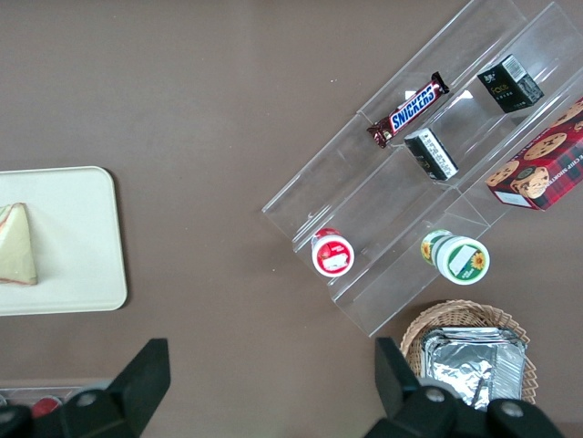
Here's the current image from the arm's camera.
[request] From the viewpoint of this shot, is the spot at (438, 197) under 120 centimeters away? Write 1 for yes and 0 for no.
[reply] 1
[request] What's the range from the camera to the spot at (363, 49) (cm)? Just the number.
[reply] 58.2
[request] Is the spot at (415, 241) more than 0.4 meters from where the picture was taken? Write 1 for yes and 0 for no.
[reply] 1
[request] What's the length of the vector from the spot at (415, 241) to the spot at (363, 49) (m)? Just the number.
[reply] 0.324
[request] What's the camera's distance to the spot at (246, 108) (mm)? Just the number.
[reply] 597
